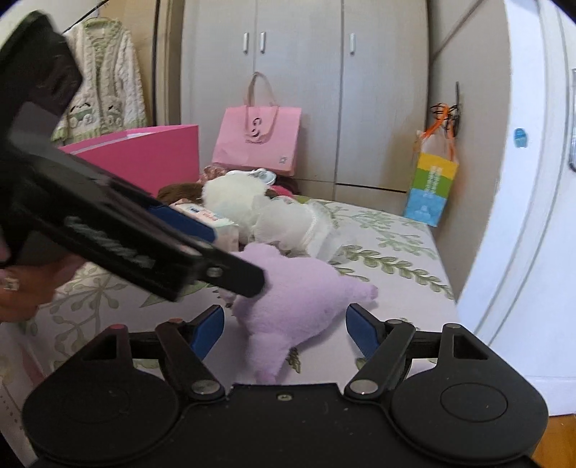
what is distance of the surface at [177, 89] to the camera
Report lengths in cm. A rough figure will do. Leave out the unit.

107

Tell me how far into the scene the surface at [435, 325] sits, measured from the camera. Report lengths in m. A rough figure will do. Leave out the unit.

0.18

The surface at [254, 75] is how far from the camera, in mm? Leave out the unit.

915

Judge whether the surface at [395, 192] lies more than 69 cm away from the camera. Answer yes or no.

Yes.

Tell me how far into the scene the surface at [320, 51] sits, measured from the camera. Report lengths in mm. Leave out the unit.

824

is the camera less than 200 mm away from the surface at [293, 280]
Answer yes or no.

Yes.

